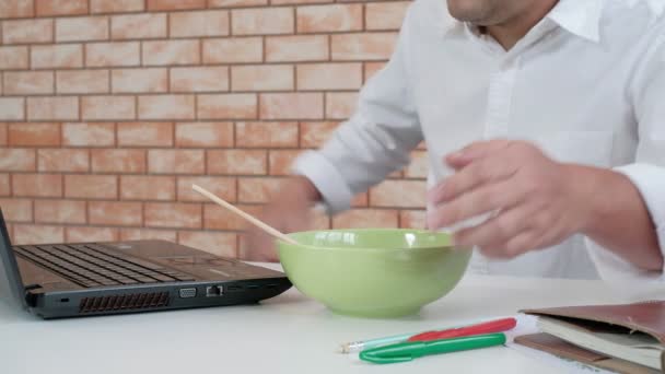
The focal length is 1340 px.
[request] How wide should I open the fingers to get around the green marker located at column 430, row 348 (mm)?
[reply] 11 mm
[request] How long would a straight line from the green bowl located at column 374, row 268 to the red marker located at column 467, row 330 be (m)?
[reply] 0.116 m
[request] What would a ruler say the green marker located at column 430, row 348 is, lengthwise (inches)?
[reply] 5.0 in
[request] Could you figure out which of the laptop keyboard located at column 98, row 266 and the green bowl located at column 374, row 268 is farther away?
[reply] the laptop keyboard
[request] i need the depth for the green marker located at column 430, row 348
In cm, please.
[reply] 117.6 cm
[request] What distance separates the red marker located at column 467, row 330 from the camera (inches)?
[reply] 47.7 in
